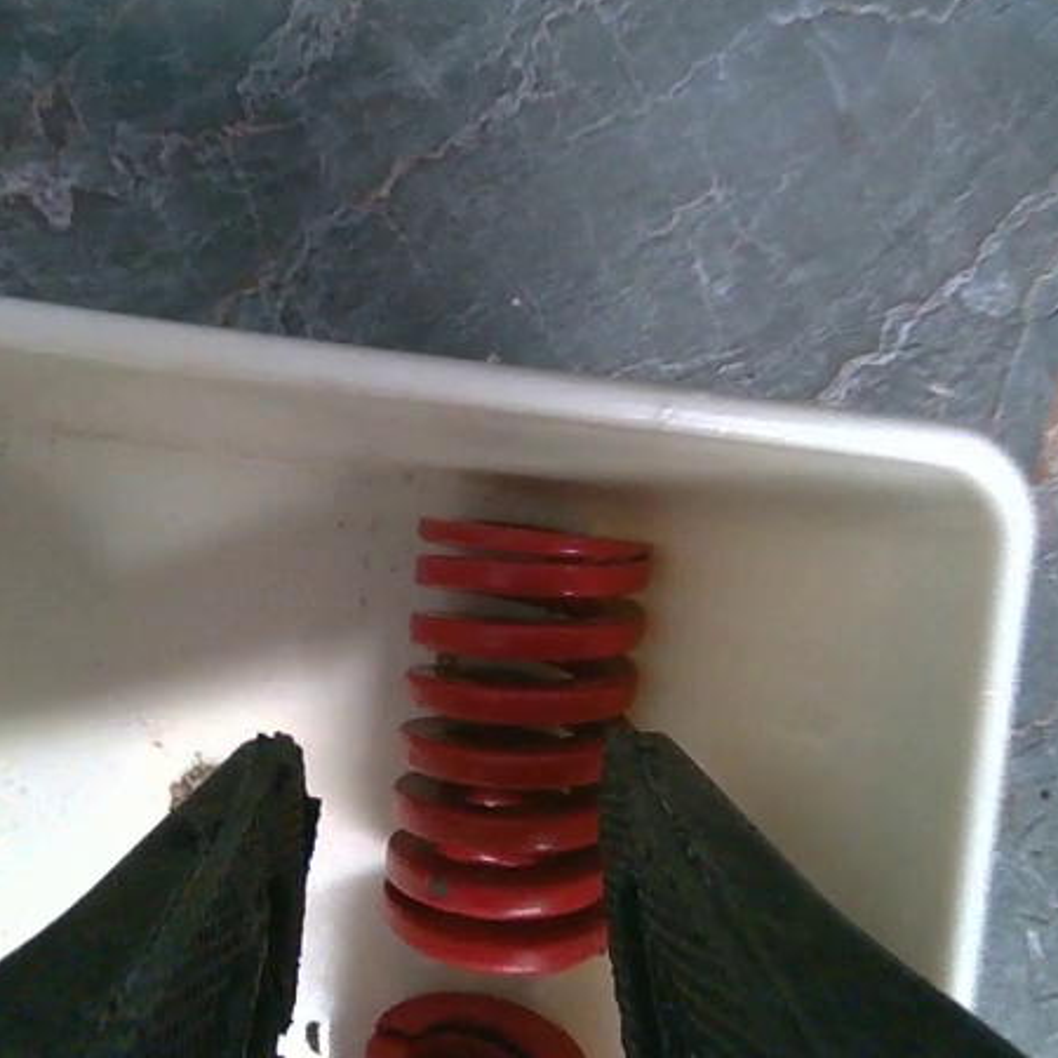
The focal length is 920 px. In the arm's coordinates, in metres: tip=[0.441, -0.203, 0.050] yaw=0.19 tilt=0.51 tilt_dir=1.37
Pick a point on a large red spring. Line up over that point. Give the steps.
Large red spring: at (490, 871)
Where the gripper would land: (443, 788)
Error right in the picture ≈ 0.005 m
Error up in the picture ≈ -0.010 m
Picture right, in the arm's axes = (cos(yaw), sin(yaw)) = (cos(0.19), sin(0.19)) = (0.982, 0.189)
Picture up, in the arm's axes = (-sin(yaw), cos(yaw)) = (-0.189, 0.982)
Move = error right × picture right + error up × picture up = 0.005 × (0.982, 0.189) + (-0.010) × (-0.189, 0.982) = (0.007, -0.009) m
Target = tip + move = (0.441, -0.203) + (0.007, -0.009) = (0.448, -0.212) m
Length of the move = √(0.007² + (-0.009)²) = 0.011 m
Lined up before moving (within 0.02 m)? 0.011 < 0.02, so yes
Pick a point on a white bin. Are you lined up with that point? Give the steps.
White bin: at (36, 553)
Where the gripper would land: (443, 788)
Error right in the picture ≈ -0.051 m
Error up in the picture ≈ 0.028 m
Picture right, in the arm's axes = (cos(yaw), sin(yaw)) = (cos(0.19), sin(0.19)) = (0.982, 0.189)
Picture up, in the arm's axes = (-sin(yaw), cos(yaw)) = (-0.189, 0.982)
Move = error right × picture right + error up × picture up = -0.051 × (0.982, 0.189) + 0.028 × (-0.189, 0.982) = (-0.055, 0.018) m
Target = tip + move = (0.441, -0.203) + (-0.055, 0.018) = (0.386, -0.185) m
Length of the move = √((-0.055)² + 0.018²) = 0.058 m
Lined up (within 0.02 m)? 0.058 ≥ 0.02, so no
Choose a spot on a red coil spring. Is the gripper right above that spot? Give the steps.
Red coil spring: at (450, 1023)
Where the gripper would land: (443, 788)
Error right in the picture ≈ 0.003 m
Error up in the picture ≈ -0.036 m
Picture right, in the arm's axes = (cos(yaw), sin(yaw)) = (cos(0.19), sin(0.19)) = (0.982, 0.189)
Picture up, in the arm's axes = (-sin(yaw), cos(yaw)) = (-0.189, 0.982)
Move = error right × picture right + error up × picture up = 0.003 × (0.982, 0.189) + (-0.036) × (-0.189, 0.982) = (0.010, -0.035) m
Target = tip + move = (0.441, -0.203) + (0.010, -0.035) = (0.451, -0.238) m
Length of the move = √(0.010² + (-0.035)²) = 0.036 m
Lined up (within 0.02 m)? 0.036 ≥ 0.02, so no
